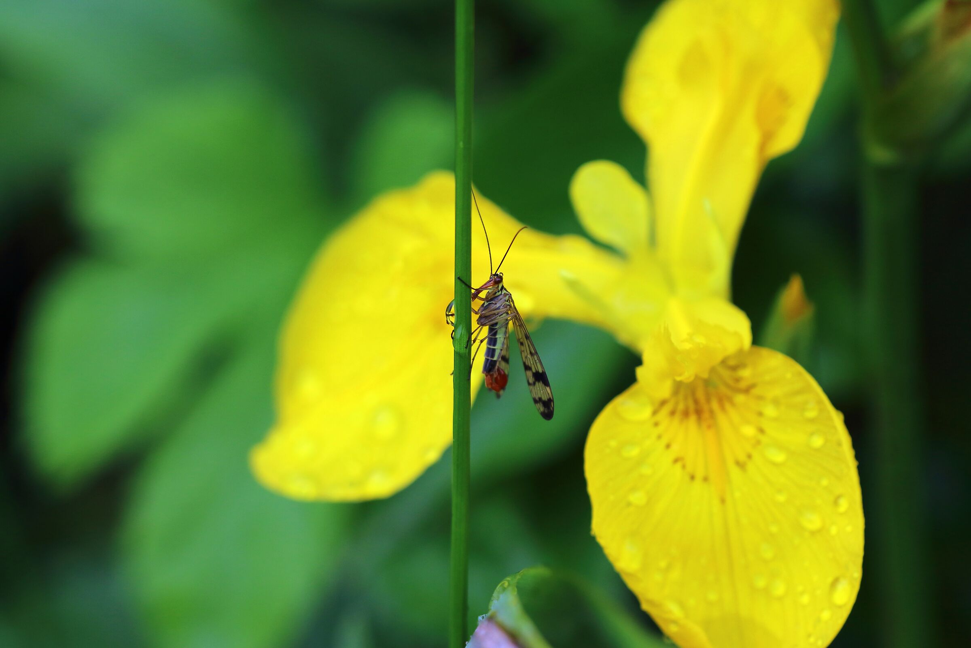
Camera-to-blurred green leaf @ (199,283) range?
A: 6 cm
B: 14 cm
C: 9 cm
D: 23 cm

D

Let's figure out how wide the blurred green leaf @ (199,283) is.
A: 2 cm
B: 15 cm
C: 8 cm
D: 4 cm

D

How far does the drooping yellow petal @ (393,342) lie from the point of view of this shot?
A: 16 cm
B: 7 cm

A

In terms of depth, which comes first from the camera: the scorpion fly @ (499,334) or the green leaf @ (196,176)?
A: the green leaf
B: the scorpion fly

B

